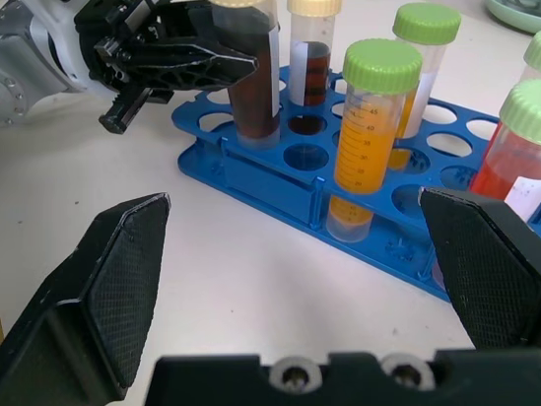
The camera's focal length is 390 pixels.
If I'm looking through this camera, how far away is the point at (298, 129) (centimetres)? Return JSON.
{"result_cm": 27.1}

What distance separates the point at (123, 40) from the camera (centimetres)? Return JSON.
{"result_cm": 20.1}

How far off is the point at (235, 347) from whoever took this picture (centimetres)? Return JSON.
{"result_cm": 19.6}

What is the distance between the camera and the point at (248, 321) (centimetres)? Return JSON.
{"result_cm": 20.6}

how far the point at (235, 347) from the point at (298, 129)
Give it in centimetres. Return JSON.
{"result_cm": 15.0}

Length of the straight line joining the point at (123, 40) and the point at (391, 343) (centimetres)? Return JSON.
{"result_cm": 21.0}

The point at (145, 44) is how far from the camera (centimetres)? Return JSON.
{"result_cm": 19.5}

